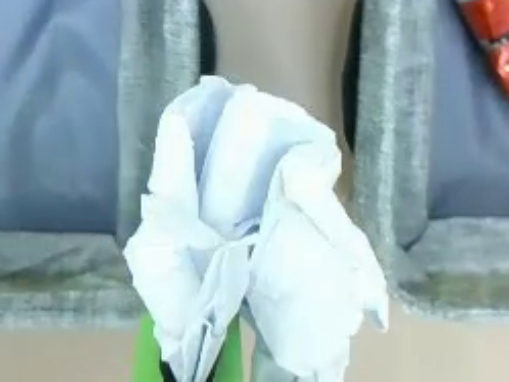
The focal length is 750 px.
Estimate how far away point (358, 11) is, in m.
0.361
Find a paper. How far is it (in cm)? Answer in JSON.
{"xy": [248, 229], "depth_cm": 13.7}
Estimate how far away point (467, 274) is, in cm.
37.8
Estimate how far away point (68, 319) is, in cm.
34.9
